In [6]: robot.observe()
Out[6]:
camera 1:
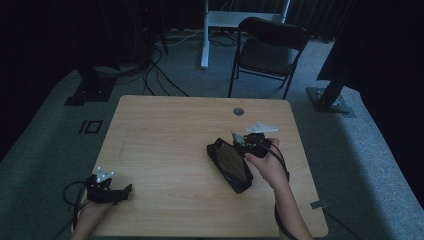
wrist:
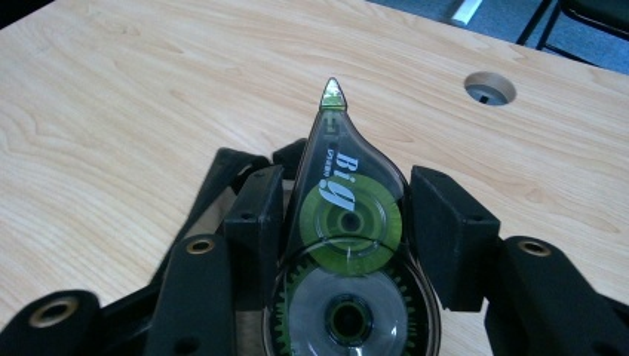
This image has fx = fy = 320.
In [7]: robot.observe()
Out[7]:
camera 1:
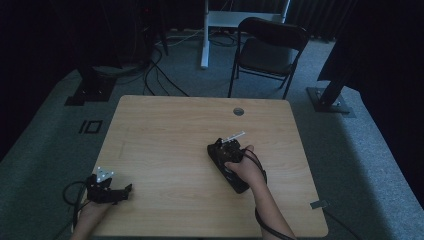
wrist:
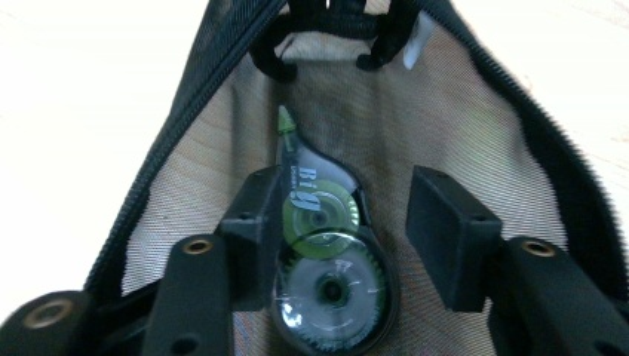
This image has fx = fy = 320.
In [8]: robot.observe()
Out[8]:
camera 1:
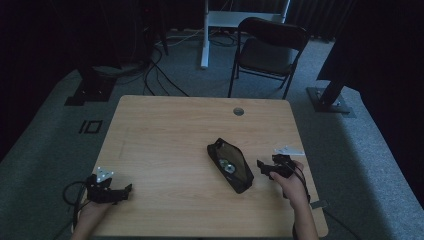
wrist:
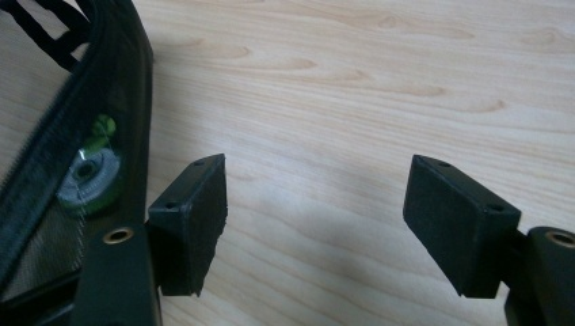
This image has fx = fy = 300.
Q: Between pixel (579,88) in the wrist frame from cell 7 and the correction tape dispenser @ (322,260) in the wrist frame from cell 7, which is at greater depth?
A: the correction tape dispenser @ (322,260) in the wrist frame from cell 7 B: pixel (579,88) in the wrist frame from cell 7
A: B: pixel (579,88) in the wrist frame from cell 7
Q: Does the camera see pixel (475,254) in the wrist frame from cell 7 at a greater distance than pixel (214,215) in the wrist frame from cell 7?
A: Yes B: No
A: B: No
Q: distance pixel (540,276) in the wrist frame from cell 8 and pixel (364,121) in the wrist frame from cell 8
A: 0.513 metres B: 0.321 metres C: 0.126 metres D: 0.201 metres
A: C: 0.126 metres
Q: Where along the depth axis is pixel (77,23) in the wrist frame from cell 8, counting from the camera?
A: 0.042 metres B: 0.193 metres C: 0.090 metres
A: B: 0.193 metres
